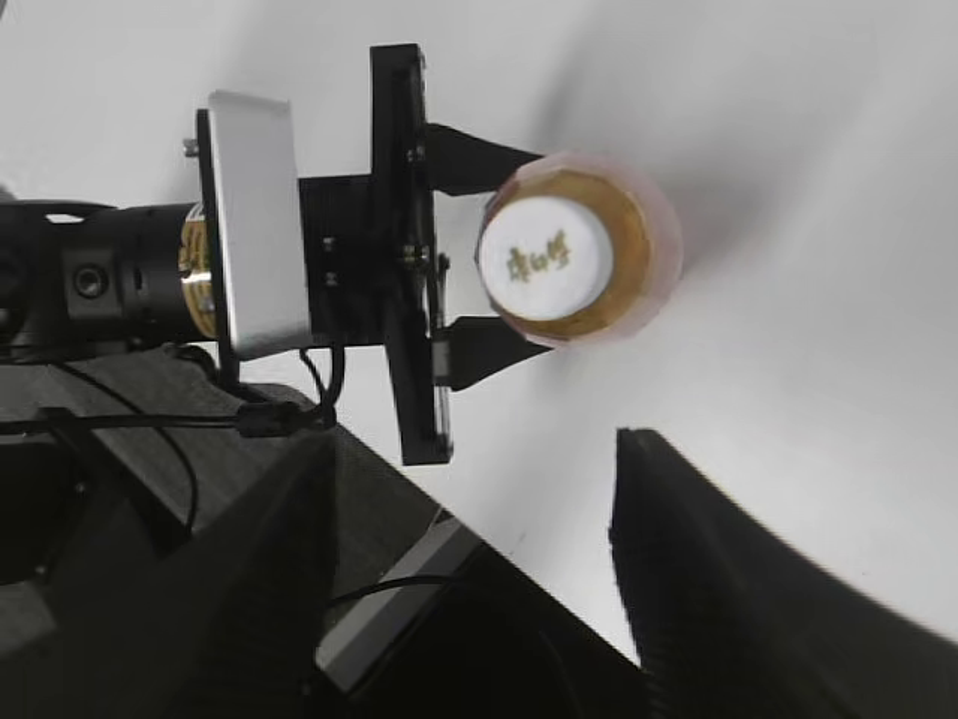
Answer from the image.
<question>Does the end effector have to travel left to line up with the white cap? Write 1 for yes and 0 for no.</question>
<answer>0</answer>
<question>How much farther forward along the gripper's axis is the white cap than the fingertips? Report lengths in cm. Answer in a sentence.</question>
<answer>The white cap is 7.9 centimetres ahead.</answer>
